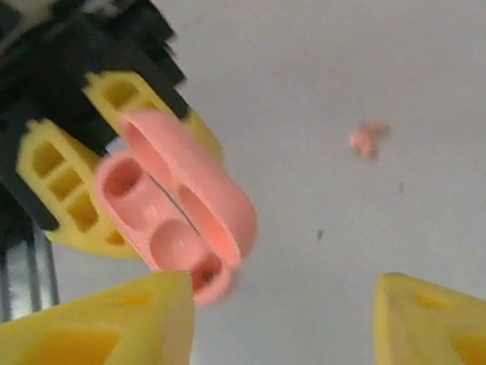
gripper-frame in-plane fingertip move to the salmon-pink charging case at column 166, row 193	left 1.5 inches, then down 1.1 inches
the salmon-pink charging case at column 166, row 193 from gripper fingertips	3.3 inches
